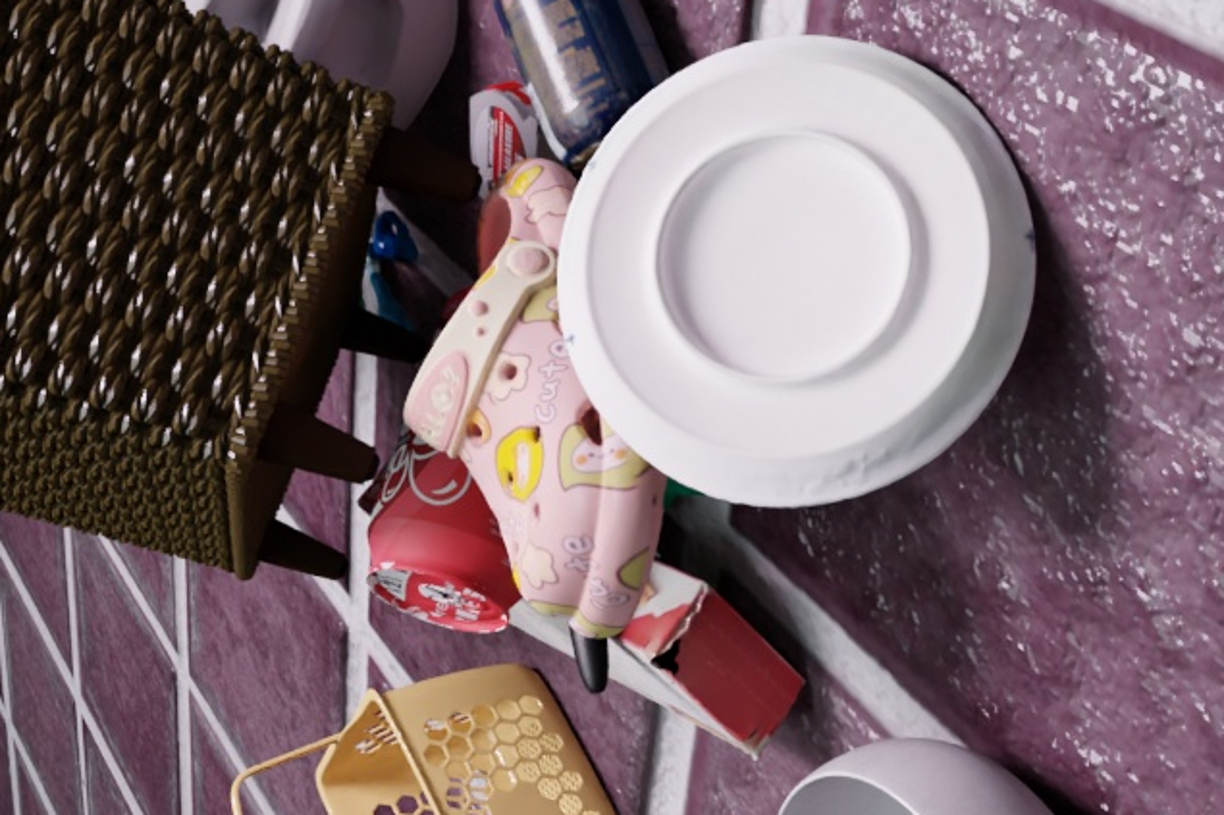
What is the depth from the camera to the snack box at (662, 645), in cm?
80.8
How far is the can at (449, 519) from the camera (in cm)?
76.7
